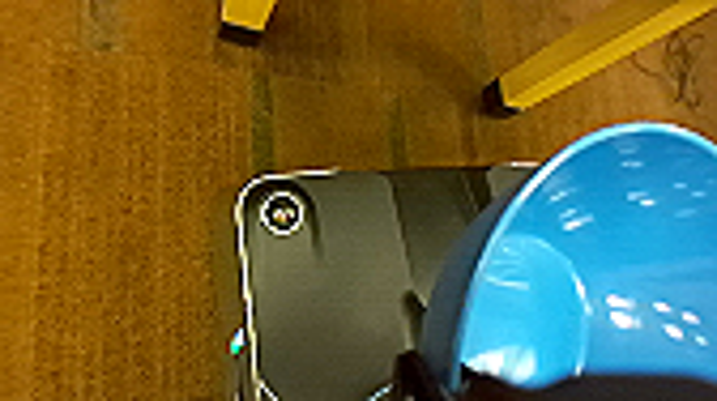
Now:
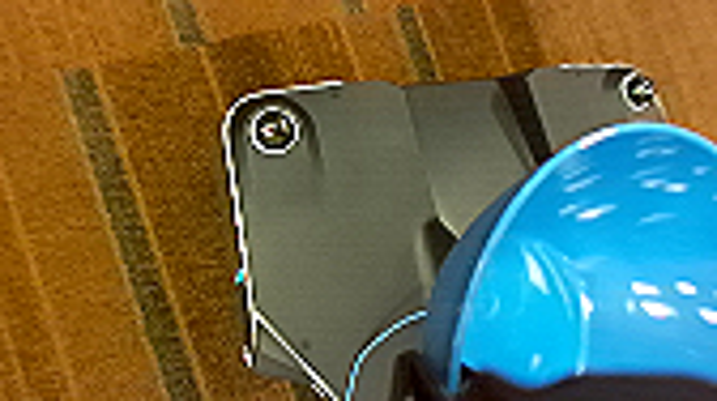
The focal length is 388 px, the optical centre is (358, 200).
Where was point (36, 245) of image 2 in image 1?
[42, 197]
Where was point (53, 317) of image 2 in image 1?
[30, 269]
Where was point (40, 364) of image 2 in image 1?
out of view
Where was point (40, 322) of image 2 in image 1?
[16, 269]
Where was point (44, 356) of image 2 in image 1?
[6, 303]
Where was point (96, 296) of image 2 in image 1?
[78, 261]
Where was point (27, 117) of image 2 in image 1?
[81, 85]
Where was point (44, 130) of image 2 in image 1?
[91, 101]
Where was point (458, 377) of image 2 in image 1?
on the gripper
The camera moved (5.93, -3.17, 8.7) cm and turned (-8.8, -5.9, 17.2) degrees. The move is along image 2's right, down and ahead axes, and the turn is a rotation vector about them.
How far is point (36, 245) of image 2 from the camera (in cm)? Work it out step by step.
Match in image 1: (42, 197)
Lens distortion: small
With the camera's turn undone = (42, 197) rotated by (8.8, 5.9, -17.2) degrees = (108, 222)
Shift in x = 108 - 36 = 72 px
Pixels from centre = 108 - 358 = -250 px
Depth = (focal length * move right - pixels from centre * move ahead) / shift = (388 * 5.93 - (-250) * 8.7) / 72 = (2300.84 - (-2175)) / 72 = 4475.84 / 72 = 62.2 cm
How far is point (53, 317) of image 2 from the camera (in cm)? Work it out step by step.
Match in image 1: (30, 269)
Lens distortion: small
With the camera's turn undone = (30, 269) rotated by (8.8, 5.9, -17.2) degrees = (124, 285)
Shift in x = 124 - 53 = 71 px
Pixels from centre = 124 - 358 = -234 px
Depth = (focal length * move right - pixels from centre * move ahead) / shift = (388 * 5.93 - (-234) * 8.7) / 71 = (2300.84 - (-2035.8)) / 71 = 4336.64 / 71 = 61.1 cm
